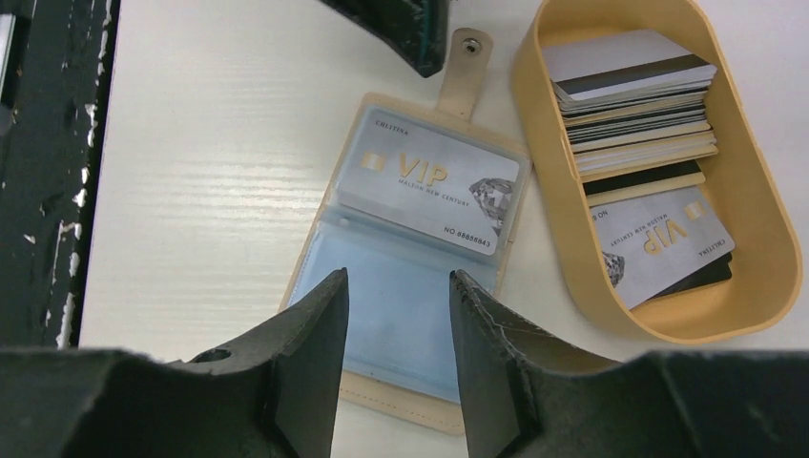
**Compute the distance from the fingertips to the grey VIP card at pixel (425,178). Report lengths in millimetres. A rough figure will do. Digits only.**
83

**Estimate the distance between the fingertips and the beige card holder at pixel (417,407). Report lengths in millimetres. A rough figure will do. Digits only.**
86

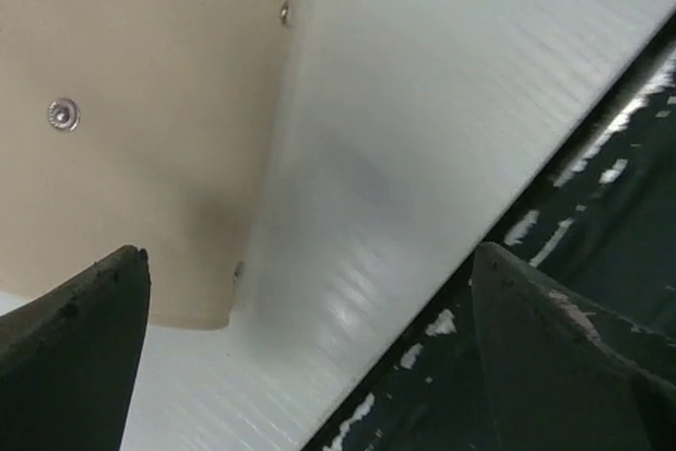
**Compute the distance from the fingertips to the beige card holder at pixel (122,68). Report lengths in millimetres. A rough figure will do. Digits only.**
73

